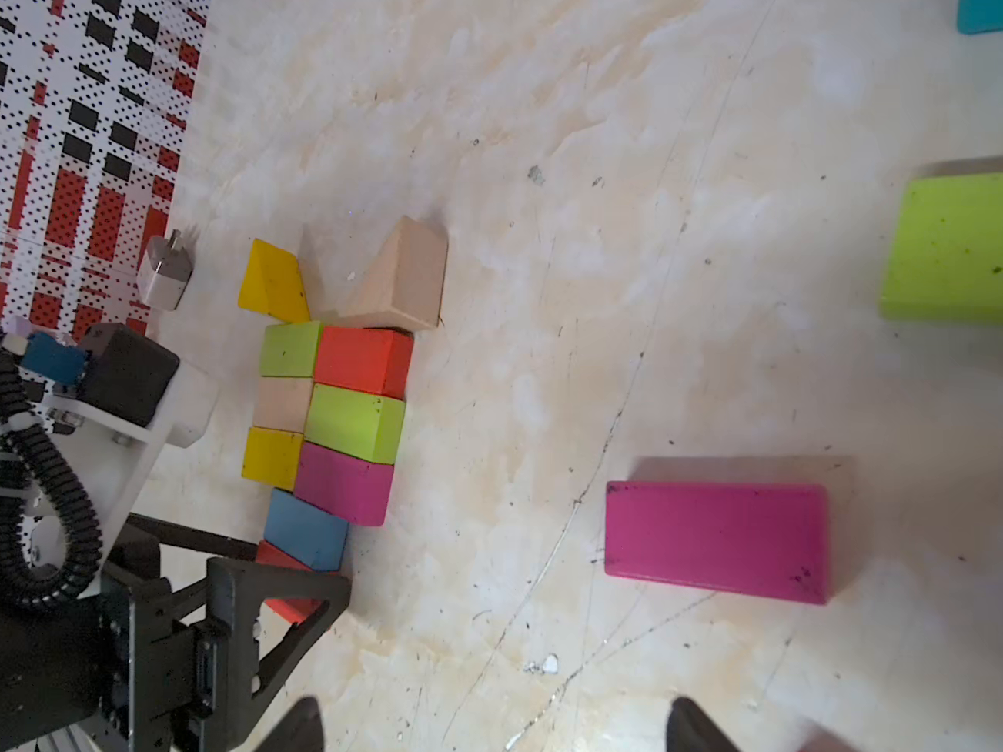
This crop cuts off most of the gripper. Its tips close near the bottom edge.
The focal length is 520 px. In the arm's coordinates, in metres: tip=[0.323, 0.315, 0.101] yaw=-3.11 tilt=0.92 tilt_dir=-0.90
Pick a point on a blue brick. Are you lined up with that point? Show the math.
Blue brick: at (304, 531)
Where the gripper would land if lowered straight down: (664, 667)
Gap right in the picture ~ -0.183 m
Gap up in the picture ~ 0.045 m
Picture right, in the arm's axes = (cos(yaw), sin(yaw)) = (cos(-3.11), sin(-3.11)) = (-1.000, -0.032)
Picture up, in the arm's axes = (-sin(yaw), cos(yaw)) = (0.032, -1.000)
Move = gap right * picture right + gap up * picture up = -0.183 * (-1.000, -0.032) + 0.045 * (0.032, -1.000) = (0.184, -0.039) m
New position = tip + move = (0.323, 0.315) + (0.184, -0.039) = (0.507, 0.276) m
Distance to move = sqrt(0.184**2 + (-0.039)**2) = 0.188 m
Lined up (within 0.02 m)? 0.188 >= 0.02, so no
